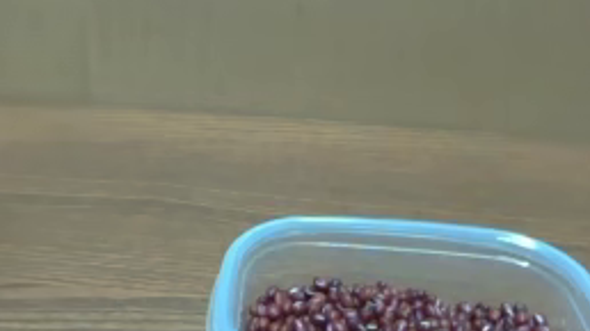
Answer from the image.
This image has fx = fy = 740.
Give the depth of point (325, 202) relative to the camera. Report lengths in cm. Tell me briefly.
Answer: Point (325, 202) appears at a camera distance of 51.2 cm.
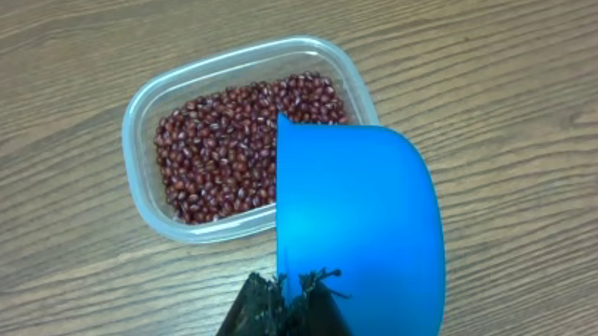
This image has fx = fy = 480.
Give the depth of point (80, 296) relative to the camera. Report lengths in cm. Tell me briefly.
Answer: Point (80, 296) appears at a camera distance of 34.8 cm.
